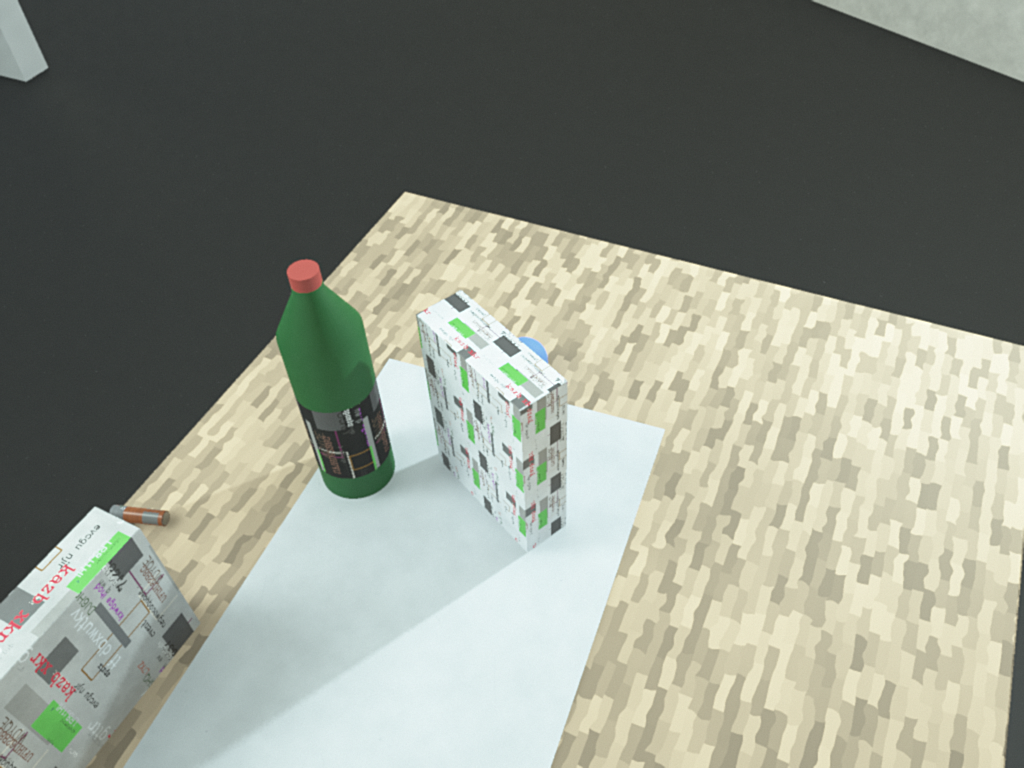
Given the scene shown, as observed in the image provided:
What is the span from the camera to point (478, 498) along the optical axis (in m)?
1.008

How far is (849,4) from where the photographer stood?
3.432 metres

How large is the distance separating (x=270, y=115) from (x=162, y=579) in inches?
102.23

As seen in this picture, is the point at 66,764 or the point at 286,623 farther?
the point at 286,623

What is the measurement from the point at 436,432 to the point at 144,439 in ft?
4.483

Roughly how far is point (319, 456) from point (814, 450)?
0.582 metres

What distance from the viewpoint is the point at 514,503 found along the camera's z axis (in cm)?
91.8

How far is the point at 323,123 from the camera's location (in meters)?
3.062

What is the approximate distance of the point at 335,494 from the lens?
3.369ft

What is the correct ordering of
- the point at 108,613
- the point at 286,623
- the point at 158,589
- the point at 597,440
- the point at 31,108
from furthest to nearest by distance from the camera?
the point at 31,108, the point at 597,440, the point at 286,623, the point at 158,589, the point at 108,613

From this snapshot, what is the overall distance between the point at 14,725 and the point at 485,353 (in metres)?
0.511

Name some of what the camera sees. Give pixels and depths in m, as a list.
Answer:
- box (497, 417): 0.838 m

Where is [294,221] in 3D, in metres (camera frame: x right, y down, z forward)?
(-0.669, -0.499, 2.684)

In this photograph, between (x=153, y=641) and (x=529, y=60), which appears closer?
(x=153, y=641)

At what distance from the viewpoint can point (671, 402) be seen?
1.106 metres

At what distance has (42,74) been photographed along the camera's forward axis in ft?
11.114

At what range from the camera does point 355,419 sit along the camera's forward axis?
3.039 feet

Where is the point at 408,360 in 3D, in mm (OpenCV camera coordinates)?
(-139, -32, 1175)
